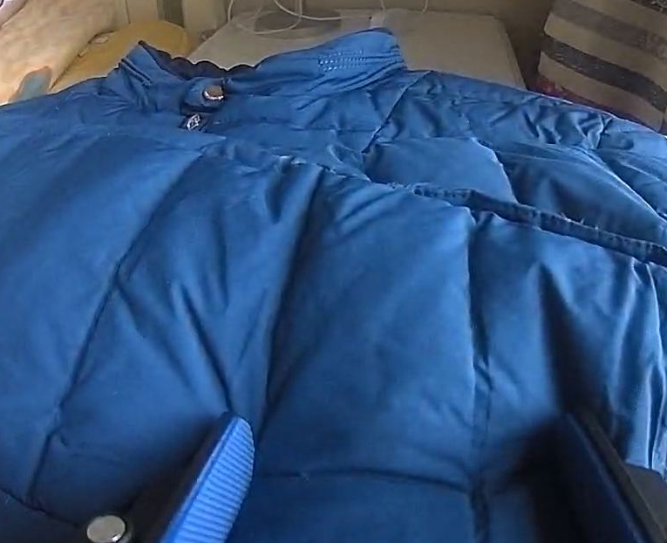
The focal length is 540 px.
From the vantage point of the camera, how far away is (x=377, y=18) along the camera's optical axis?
783 mm

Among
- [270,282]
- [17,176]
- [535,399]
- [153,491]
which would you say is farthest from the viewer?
[17,176]

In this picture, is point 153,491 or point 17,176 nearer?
point 153,491

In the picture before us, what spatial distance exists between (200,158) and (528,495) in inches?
5.31

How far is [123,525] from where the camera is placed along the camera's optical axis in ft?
0.245

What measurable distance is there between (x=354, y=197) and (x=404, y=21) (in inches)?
32.15

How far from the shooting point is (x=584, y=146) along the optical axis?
22.6cm

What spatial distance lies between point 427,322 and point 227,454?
5.1cm

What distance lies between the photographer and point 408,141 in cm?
19.4

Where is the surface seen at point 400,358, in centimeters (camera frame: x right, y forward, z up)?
(1.4, 11.2, -1.8)

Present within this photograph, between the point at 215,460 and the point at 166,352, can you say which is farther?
the point at 166,352

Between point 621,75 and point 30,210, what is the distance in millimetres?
686

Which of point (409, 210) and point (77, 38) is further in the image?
point (77, 38)

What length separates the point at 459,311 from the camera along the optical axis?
118mm

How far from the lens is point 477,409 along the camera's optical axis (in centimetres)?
10.4

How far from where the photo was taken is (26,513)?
9.3cm

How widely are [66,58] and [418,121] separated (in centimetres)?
83.2

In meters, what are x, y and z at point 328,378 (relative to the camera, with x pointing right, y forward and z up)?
(-0.001, 0.112, -0.022)

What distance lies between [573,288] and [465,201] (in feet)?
0.152

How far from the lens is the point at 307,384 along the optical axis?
0.371 ft

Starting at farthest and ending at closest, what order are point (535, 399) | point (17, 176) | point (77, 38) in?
point (77, 38)
point (17, 176)
point (535, 399)

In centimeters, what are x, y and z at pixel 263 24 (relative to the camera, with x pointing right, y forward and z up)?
(-13.1, 86.7, 42.6)

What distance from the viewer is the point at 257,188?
15.1 cm
